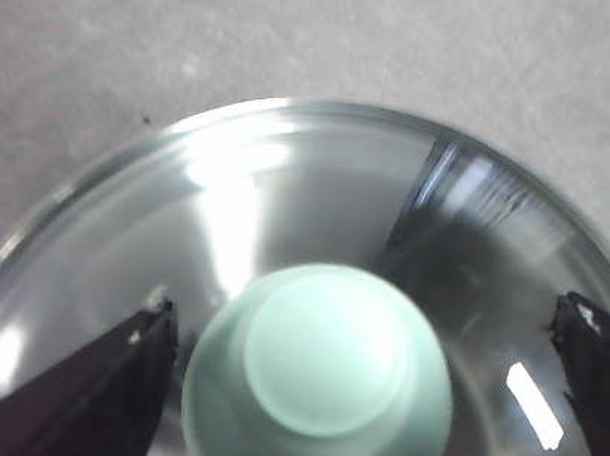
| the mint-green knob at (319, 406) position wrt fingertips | left by 1 centimetre, down by 0 centimetres and back by 2 centimetres |
